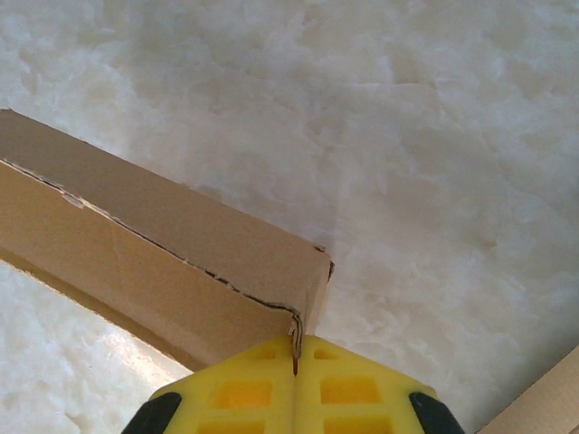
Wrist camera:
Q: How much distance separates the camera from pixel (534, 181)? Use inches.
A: roughly 10.1 in
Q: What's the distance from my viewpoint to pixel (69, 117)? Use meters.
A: roughly 0.316 m
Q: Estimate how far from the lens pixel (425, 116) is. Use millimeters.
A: roughly 275 mm
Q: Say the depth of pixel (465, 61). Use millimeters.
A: roughly 278 mm
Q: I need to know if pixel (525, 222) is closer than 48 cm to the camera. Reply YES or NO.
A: YES
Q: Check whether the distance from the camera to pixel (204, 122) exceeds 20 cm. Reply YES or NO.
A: YES
